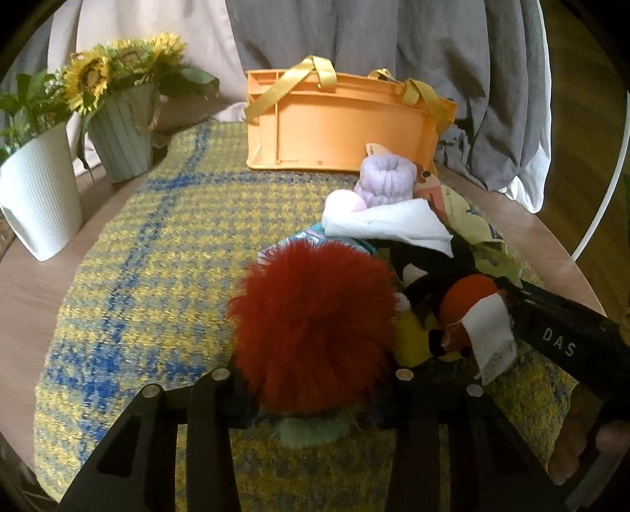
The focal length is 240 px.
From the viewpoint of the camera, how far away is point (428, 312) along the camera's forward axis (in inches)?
4.85

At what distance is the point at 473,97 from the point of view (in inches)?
12.92

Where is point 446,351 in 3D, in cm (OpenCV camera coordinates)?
(7.3, 4.5, 11.1)

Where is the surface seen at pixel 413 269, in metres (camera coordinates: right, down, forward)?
(0.063, 0.001, 0.141)

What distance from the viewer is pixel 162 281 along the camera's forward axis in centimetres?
16.4

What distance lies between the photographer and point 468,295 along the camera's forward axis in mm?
103

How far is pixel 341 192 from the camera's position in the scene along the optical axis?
214 mm

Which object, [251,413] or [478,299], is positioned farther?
[478,299]

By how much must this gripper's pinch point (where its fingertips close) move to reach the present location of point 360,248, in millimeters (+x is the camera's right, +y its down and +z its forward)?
(33, -48, 30)

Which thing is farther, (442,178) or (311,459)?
(442,178)

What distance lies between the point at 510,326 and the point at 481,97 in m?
0.505

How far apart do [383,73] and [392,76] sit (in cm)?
2.2

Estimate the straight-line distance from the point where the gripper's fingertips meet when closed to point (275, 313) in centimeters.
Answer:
5.4

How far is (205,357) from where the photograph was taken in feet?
0.421

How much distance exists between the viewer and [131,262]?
174mm

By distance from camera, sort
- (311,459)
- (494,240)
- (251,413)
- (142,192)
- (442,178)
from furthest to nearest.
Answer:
(442,178)
(142,192)
(494,240)
(311,459)
(251,413)

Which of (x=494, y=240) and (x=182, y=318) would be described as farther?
(x=494, y=240)

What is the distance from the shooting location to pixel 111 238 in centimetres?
19.4

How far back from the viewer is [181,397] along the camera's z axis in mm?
67

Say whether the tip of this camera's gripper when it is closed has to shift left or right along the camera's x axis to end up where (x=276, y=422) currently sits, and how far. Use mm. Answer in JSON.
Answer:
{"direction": "left", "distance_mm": 18}

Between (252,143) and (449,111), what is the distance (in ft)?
0.917

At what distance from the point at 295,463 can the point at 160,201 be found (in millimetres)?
294

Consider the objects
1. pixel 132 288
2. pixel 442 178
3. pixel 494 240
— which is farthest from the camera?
pixel 442 178

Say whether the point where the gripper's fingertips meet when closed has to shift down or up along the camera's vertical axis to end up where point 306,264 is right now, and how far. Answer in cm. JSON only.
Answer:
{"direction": "up", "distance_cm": 3.6}

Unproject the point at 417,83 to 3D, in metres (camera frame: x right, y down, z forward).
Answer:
(0.128, -0.224, 0.210)

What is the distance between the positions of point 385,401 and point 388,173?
0.666 feet

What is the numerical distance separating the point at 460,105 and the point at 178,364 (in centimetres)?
63.9
